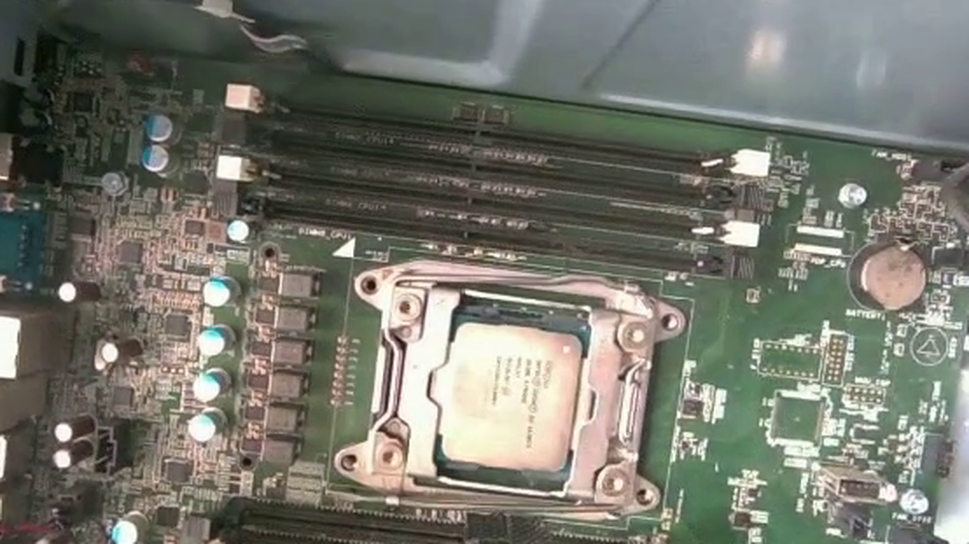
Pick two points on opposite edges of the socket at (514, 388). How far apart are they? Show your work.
Real size: about 8.4 cm
Edge pixels: (377, 374), (647, 403)
Size in the image = sqrt((647 - 377)^2 + (403 - 374)^2) = 272 px
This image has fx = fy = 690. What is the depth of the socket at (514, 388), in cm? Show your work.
Distance from the camera = focal length * real size / size in the image = 690 * 8.4 / 272 = 21.3 cm
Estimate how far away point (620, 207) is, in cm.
21.5
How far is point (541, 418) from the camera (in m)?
0.212
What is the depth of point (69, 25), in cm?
19.4
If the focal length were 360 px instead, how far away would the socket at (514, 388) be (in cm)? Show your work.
Distance from the camera = focal length * real size / size in the image = 360 * 8.4 / 272 = 11.1 cm
